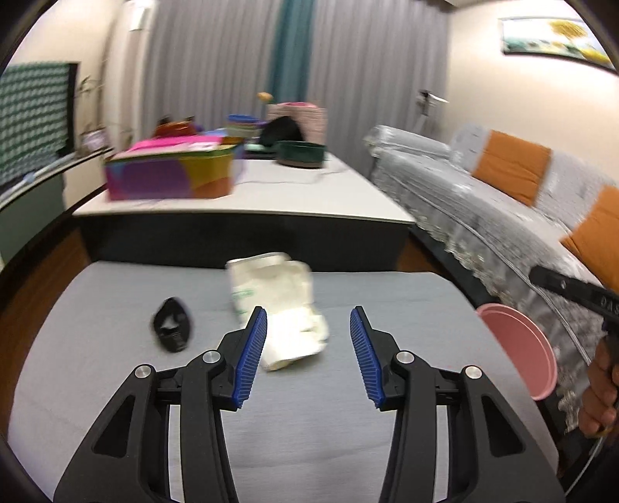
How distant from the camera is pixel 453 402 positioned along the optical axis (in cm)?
5.9

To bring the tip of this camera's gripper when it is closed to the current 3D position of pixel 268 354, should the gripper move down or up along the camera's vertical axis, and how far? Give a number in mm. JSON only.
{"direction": "down", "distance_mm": 69}

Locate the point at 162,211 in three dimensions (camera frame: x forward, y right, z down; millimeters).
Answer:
(291, -211, -58)

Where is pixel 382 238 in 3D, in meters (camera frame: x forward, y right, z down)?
(0.363, 0.114, -0.022)

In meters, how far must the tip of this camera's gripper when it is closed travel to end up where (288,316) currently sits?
0.153

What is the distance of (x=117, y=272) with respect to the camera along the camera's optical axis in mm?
297

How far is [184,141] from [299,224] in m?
0.267

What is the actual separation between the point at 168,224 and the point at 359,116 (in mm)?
2109

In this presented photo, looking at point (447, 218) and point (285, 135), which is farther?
point (447, 218)

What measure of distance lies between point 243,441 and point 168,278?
255 mm

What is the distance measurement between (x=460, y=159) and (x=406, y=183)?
761 mm

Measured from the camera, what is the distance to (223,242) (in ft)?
1.078

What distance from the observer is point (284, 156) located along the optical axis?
22.87 inches

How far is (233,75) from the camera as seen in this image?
1.537 m

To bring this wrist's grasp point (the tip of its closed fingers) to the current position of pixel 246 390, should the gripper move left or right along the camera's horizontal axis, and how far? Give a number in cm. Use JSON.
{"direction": "left", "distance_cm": 2.2}

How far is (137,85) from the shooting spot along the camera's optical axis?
3.704ft

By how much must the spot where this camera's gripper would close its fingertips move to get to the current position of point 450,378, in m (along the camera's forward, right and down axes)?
(-0.064, 0.051, 0.011)

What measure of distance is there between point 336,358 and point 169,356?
185 mm

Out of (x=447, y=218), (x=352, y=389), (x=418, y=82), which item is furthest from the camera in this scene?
(x=418, y=82)

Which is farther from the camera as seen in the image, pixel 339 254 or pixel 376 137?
pixel 376 137

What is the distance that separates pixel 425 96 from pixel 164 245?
7.676ft

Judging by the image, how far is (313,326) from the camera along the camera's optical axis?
0.264 meters

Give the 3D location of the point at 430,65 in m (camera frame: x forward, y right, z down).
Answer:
(1.614, 1.210, -1.879)

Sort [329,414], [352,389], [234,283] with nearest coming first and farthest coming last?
[329,414] < [352,389] < [234,283]

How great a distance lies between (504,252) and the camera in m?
0.599

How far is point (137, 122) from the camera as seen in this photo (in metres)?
1.319
